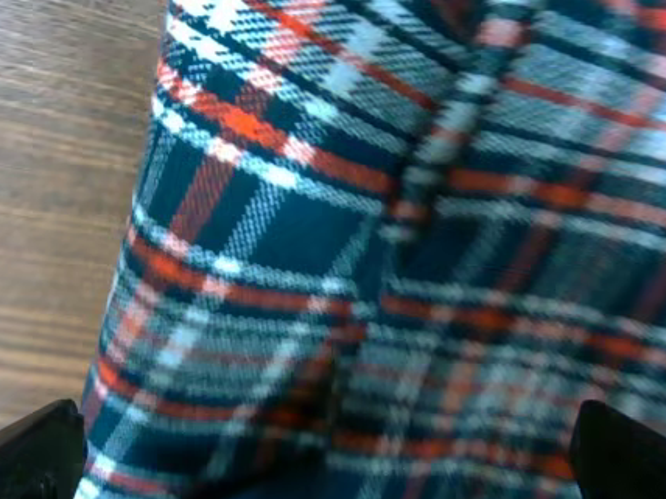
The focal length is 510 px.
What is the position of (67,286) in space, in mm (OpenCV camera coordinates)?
(-72, 10, 136)

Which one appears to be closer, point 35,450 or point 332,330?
point 35,450

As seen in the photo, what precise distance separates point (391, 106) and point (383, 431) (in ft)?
0.279

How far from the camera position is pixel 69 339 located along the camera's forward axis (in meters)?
0.146

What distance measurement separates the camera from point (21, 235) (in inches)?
4.96

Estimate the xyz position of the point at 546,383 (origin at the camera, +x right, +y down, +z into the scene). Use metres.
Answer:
(0.057, 0.036, 0.134)

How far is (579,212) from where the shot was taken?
0.367ft

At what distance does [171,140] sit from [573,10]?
7.6 centimetres

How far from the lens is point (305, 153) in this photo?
0.095m

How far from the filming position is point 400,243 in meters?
0.113

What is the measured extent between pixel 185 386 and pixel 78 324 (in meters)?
0.045

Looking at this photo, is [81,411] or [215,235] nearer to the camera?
[215,235]

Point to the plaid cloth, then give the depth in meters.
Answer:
(487, 232), 0.111 meters

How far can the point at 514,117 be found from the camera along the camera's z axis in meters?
0.095

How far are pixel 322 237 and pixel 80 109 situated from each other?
2.45 inches

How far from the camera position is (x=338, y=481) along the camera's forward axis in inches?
5.46

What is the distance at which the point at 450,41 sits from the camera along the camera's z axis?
9.0 cm

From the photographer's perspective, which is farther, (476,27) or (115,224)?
(115,224)
